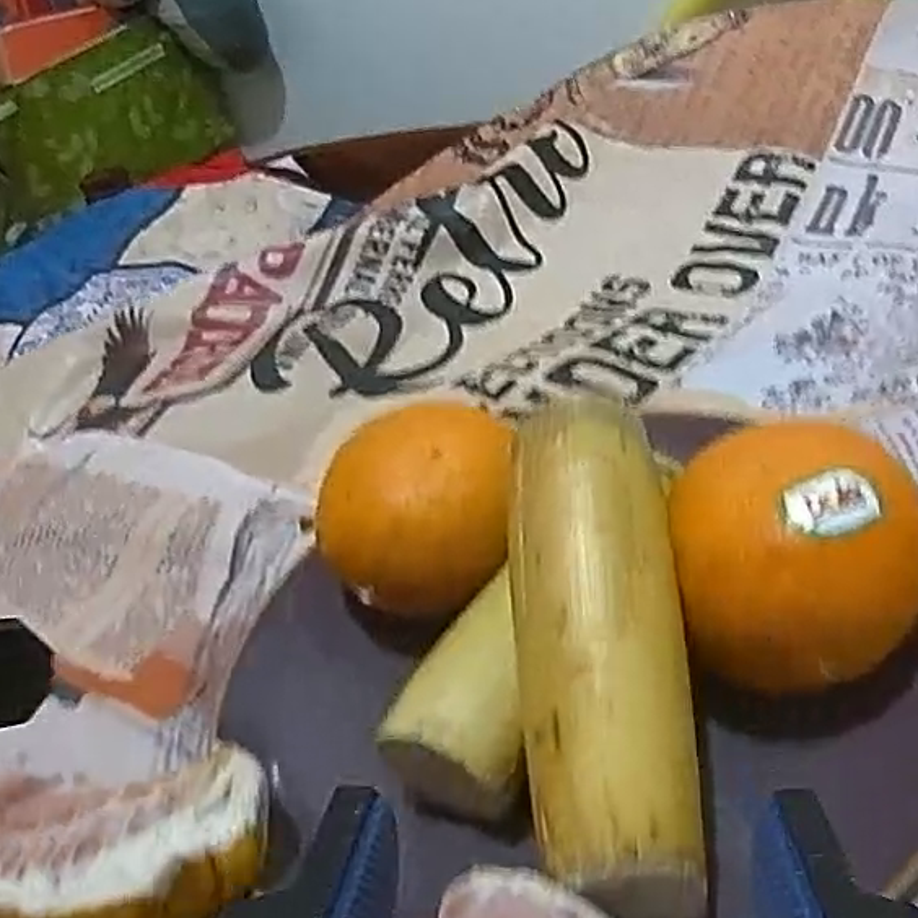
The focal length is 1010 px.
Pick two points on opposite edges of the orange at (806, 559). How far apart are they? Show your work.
Real size: about 6.0 cm
Edges: (779, 422), (831, 683)
Size in the image = sqrt((831 - 779)^2 + (683 - 422)^2) = 266 px
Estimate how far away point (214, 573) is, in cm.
31.1
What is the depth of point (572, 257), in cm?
48.5
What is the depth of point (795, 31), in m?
0.558
